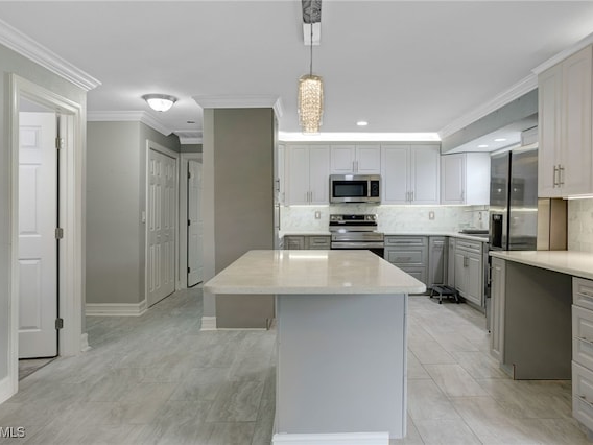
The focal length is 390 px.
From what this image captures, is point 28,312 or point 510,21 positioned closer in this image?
point 510,21

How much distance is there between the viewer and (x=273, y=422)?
7.16ft

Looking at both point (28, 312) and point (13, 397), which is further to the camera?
point (28, 312)

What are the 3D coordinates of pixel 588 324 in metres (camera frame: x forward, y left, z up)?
(2.07, -1.51, -0.53)

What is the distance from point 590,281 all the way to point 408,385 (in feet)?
4.16

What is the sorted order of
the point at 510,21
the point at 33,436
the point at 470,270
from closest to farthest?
the point at 33,436 < the point at 510,21 < the point at 470,270

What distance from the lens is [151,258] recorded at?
16.0ft

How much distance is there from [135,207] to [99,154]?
73cm

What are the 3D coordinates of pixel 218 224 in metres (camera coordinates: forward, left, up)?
(3.94, 0.79, -0.02)

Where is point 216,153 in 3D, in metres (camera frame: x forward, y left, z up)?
(3.93, 0.81, 0.70)

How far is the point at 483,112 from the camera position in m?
4.27

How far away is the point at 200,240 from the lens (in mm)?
6335

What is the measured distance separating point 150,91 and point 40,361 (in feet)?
8.26

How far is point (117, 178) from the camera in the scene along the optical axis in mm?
4451

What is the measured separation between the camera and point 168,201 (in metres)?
5.54

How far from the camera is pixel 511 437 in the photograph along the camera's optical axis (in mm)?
2083

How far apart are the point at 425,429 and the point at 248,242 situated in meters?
2.33

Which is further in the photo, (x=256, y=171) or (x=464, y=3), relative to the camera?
(x=256, y=171)

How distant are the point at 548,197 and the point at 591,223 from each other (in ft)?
1.07

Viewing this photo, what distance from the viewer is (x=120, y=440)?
6.58 ft

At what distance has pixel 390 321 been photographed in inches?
73.9

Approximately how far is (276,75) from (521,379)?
2977 millimetres

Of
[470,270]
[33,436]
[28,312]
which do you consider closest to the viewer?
[33,436]
